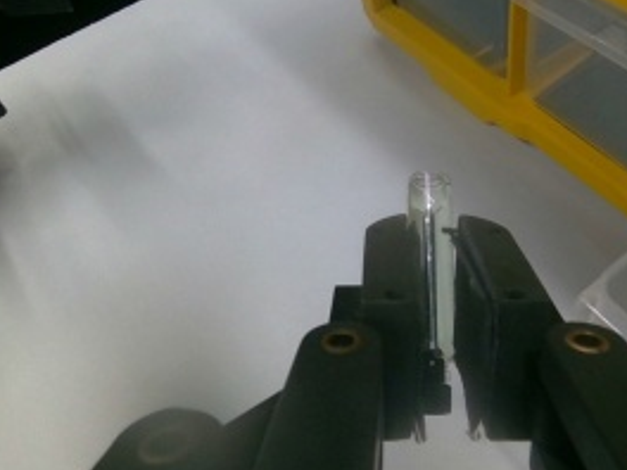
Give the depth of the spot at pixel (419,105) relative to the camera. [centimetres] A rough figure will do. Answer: 32 cm.
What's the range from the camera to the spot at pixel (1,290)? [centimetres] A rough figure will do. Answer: 34 cm.
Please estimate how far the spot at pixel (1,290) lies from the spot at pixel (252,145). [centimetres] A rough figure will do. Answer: 17 cm.
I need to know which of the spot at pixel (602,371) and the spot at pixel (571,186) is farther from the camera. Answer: The spot at pixel (571,186).
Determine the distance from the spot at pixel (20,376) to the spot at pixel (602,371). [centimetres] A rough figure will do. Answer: 31 cm.
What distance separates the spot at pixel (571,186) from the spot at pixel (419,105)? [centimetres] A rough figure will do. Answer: 11 cm.
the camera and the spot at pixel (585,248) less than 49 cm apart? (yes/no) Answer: Yes.
